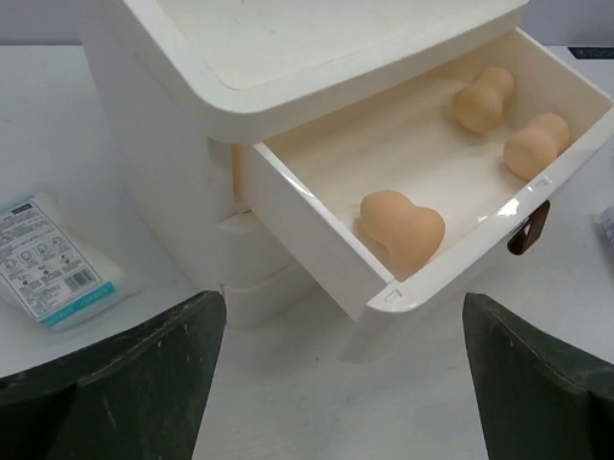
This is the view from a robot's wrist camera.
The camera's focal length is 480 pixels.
The Euclidean distance from the gripper fingertips to the drawer box at pixel [149, 136] is 9.2 inches.
